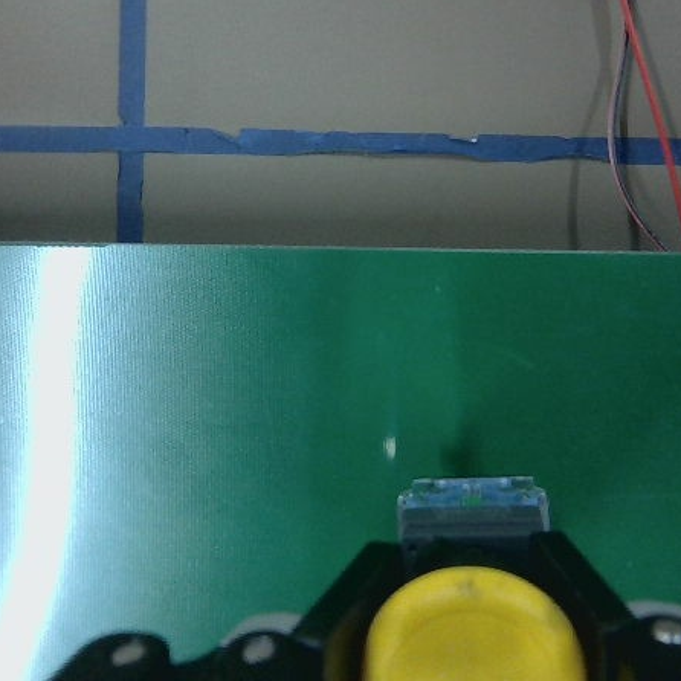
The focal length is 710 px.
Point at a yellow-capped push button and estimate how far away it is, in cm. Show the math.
Position in the image: (461, 623)
Opposite edges: (373, 623), (570, 623)
Apparent size = 570 - 373 = 197 px
True size ≈ 3.6 cm
Distance = focal length * true size / apparent size = 710 * 3.6 / 197 = 13.0 cm
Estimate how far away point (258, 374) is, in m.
0.201
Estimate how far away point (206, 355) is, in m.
0.201
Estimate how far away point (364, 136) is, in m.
0.265
